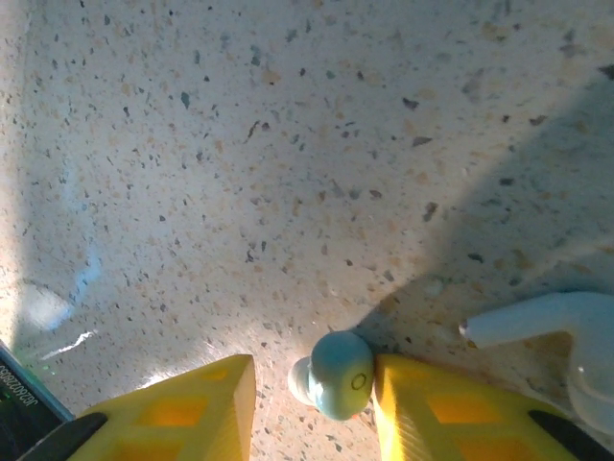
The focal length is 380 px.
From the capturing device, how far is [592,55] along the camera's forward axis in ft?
0.19

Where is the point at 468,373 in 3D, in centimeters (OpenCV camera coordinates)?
(3.5, 3.0, 8.2)

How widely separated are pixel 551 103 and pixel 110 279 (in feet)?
0.51

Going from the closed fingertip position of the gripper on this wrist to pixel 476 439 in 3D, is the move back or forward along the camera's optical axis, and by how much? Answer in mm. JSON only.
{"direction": "back", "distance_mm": 35}

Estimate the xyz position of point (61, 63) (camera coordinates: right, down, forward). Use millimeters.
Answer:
(-87, -60, 131)

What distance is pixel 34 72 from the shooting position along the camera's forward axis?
5.59 inches

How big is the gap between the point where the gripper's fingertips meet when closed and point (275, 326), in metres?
0.02

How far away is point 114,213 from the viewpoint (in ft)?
0.45

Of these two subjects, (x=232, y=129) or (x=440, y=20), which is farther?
(x=232, y=129)

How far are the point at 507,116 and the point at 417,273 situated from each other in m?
0.04

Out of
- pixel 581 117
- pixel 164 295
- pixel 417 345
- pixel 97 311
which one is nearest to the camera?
pixel 581 117

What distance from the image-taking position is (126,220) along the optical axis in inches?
5.32

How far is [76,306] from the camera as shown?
175 millimetres

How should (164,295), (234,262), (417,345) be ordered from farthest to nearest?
(164,295), (234,262), (417,345)

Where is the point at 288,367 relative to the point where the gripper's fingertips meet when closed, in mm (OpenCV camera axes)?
(-7, 5, 18)

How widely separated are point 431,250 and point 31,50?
0.524 ft

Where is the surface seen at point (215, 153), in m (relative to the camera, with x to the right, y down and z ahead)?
(-0.026, -0.022, 0.104)

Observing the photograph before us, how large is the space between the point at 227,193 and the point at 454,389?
0.241 ft

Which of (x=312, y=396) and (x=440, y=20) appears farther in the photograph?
(x=312, y=396)

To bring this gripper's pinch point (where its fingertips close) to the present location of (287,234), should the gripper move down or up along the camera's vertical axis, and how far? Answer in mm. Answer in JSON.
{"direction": "up", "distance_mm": 34}

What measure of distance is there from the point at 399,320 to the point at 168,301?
0.282 ft

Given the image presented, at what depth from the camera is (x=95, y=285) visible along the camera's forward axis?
0.16 m

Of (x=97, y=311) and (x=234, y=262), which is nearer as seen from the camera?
(x=234, y=262)

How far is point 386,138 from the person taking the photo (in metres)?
0.08

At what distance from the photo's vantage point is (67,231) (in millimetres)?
161

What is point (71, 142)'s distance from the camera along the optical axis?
0.14 meters

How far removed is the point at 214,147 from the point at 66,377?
7.09 inches
